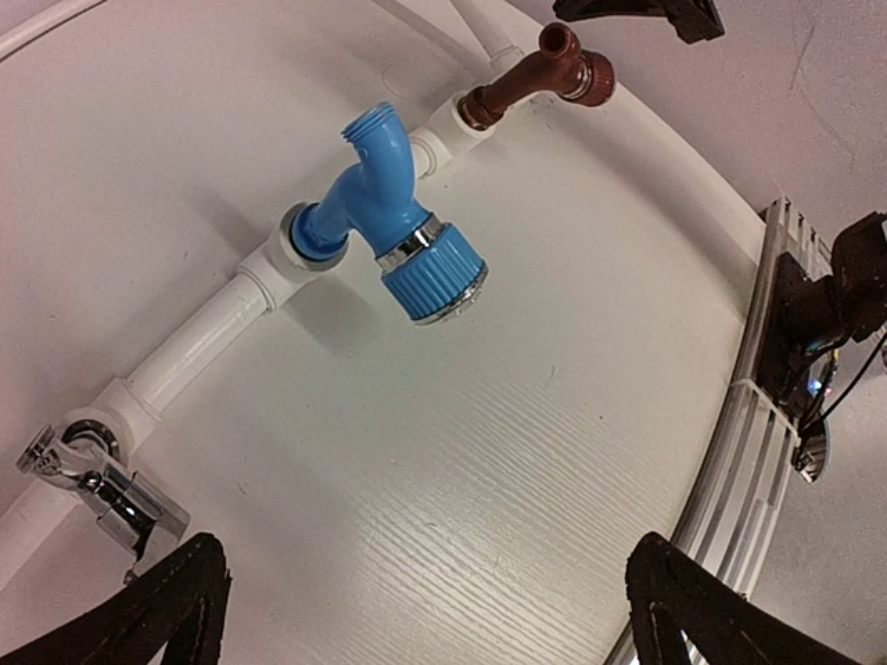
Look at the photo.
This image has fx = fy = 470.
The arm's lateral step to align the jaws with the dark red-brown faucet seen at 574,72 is 81 millimetres right.
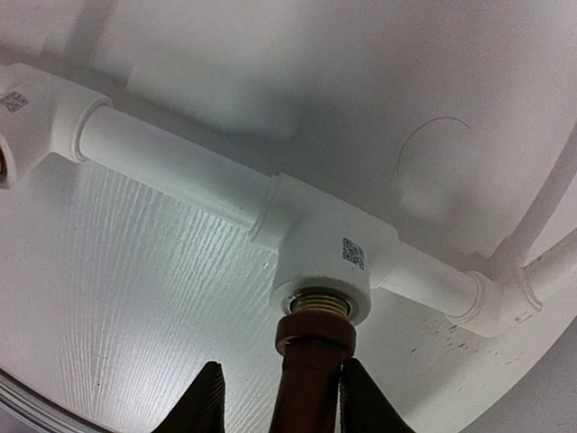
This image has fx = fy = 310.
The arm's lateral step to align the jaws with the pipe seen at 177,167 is 45 millimetres left.
